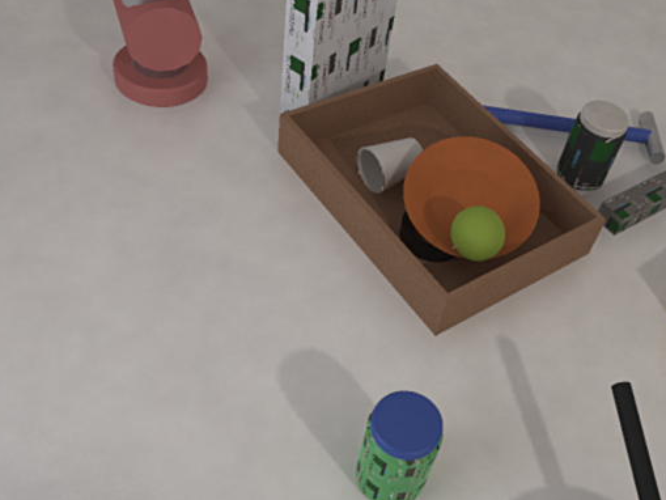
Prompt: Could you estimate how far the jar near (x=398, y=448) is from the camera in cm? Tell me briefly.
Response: About 80 centimetres from the camera.

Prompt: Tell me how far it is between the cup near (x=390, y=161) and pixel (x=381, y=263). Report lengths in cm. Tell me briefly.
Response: approx 16 centimetres

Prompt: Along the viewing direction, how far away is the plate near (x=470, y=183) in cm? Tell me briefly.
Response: Maybe 116 centimetres.

